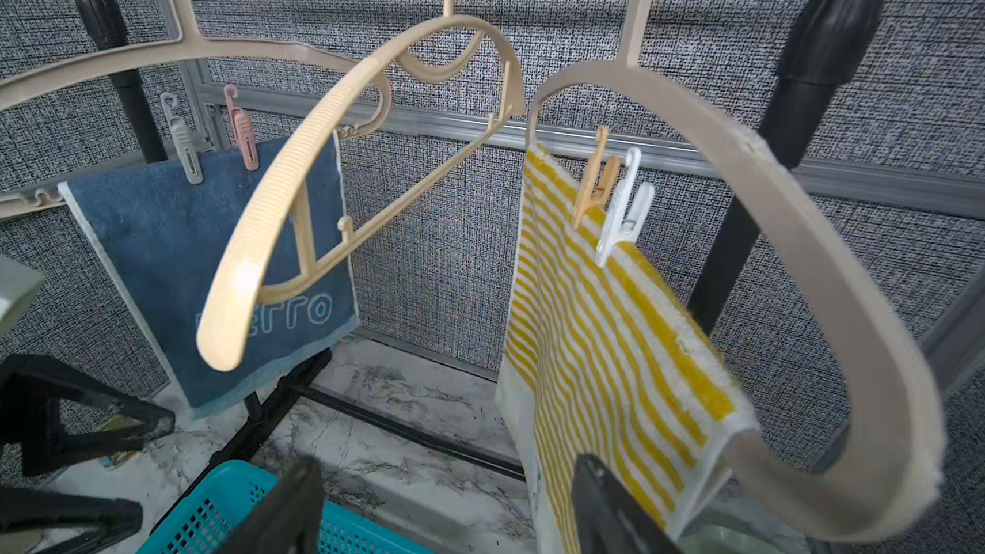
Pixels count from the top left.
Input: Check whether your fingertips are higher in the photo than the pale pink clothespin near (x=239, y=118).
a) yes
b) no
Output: b) no
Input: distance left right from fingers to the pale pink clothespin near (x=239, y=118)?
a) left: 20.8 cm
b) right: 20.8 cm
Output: a) left: 20.8 cm
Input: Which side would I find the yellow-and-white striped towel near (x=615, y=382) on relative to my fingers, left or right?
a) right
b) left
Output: a) right
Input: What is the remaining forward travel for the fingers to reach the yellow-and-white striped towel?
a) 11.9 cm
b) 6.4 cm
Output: a) 11.9 cm
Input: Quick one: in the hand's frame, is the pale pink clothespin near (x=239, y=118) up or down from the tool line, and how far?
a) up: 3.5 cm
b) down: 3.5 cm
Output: a) up: 3.5 cm
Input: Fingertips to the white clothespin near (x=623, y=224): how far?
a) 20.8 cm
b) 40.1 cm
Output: a) 20.8 cm
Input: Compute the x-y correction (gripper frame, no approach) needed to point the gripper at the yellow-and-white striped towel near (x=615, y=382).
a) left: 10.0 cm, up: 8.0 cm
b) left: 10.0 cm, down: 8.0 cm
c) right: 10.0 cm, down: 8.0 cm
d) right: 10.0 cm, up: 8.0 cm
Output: c) right: 10.0 cm, down: 8.0 cm
